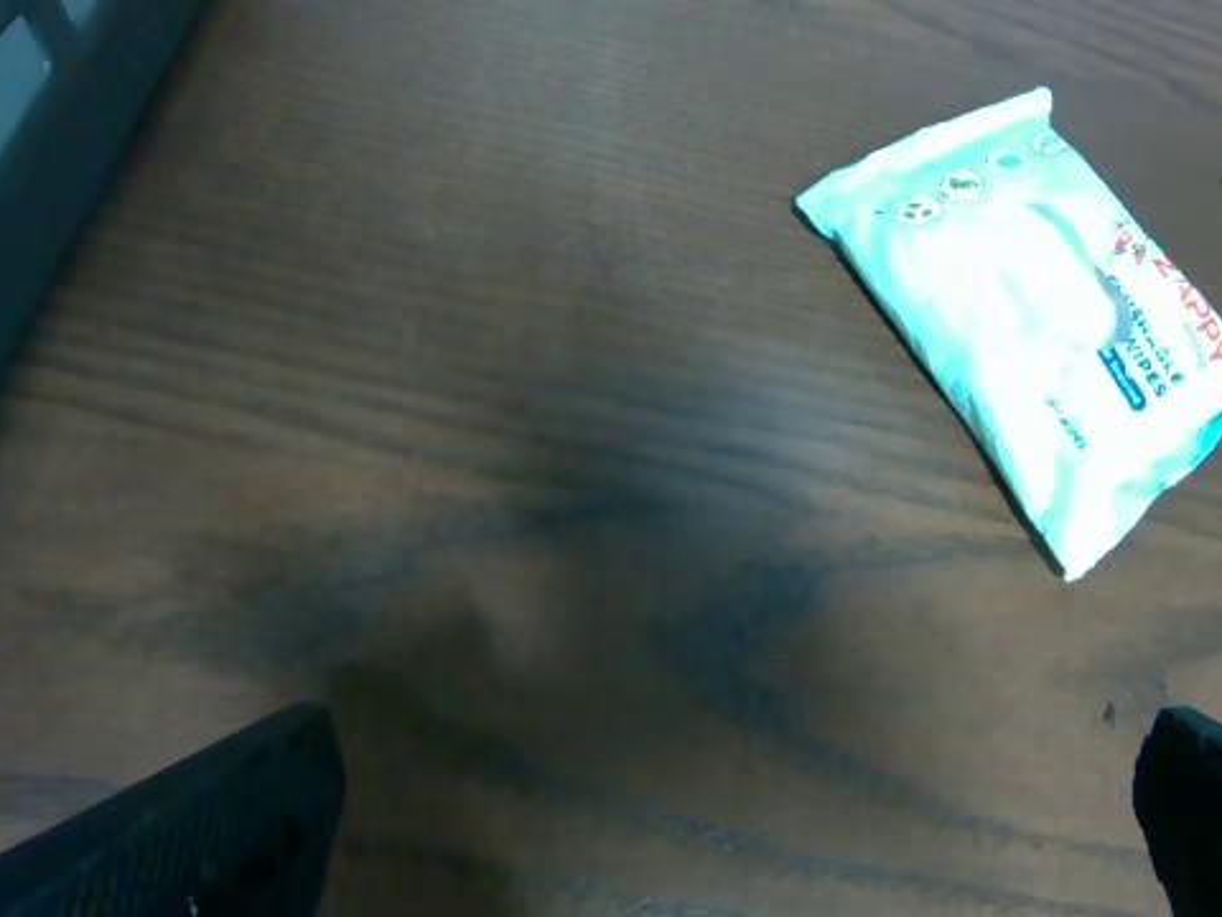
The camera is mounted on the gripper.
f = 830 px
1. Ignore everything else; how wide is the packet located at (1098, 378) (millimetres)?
65mm
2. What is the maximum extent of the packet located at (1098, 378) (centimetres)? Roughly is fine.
12cm
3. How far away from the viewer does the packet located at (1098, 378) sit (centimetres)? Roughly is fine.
20cm
